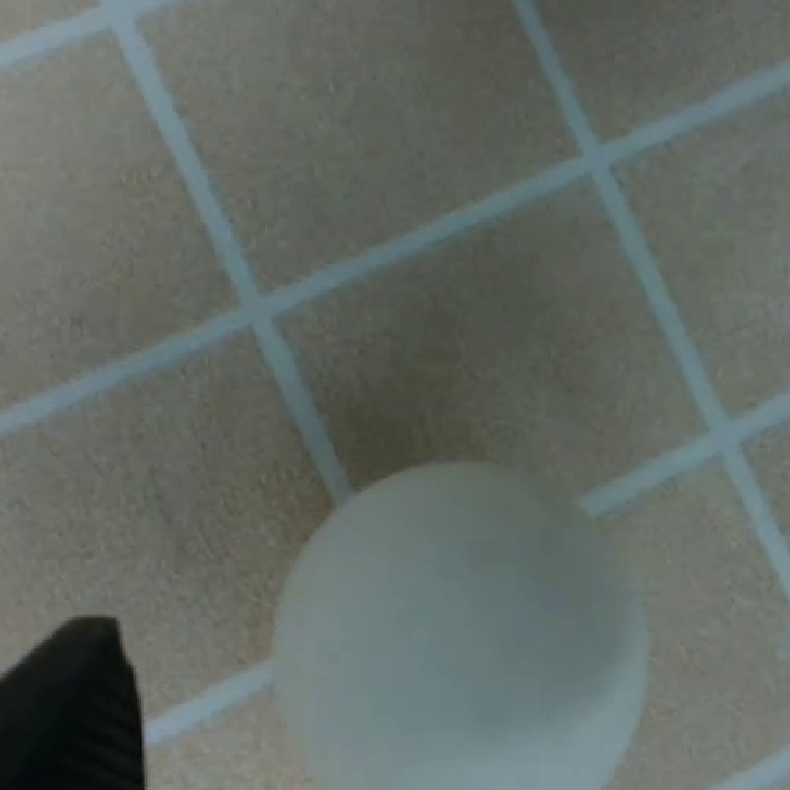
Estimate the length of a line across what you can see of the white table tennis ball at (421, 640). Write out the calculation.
Physical size ≈ 4.0 cm
Endpoints: (290, 575), (628, 743)
Apparent size = √((628 - 290)² + (743 - 575)²) = 377 px
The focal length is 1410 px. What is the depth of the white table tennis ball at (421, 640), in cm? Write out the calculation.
Depth = focal length × physical size / apparent size = 1410 × 4.0 / 377 = 15.0 cm
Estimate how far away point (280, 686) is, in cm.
15.0
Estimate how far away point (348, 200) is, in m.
0.179
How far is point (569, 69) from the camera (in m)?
0.188
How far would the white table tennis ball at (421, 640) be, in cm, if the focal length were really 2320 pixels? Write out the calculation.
Depth = focal length × physical size / apparent size = 2320 × 4.0 / 377 = 24.6 cm
